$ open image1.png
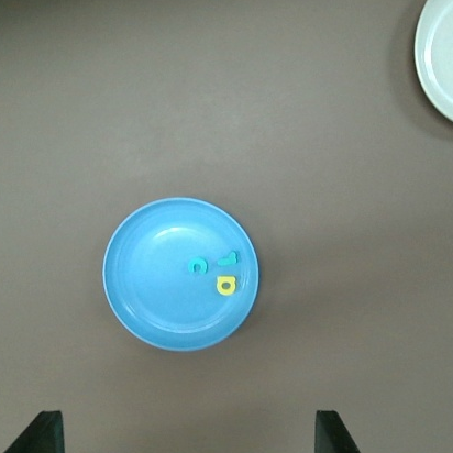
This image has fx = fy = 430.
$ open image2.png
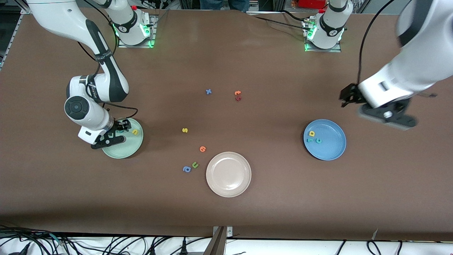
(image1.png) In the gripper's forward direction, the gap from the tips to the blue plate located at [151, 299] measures 40.0 centimetres.
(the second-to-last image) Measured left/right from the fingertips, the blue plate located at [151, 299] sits 7.9 centimetres to the left.
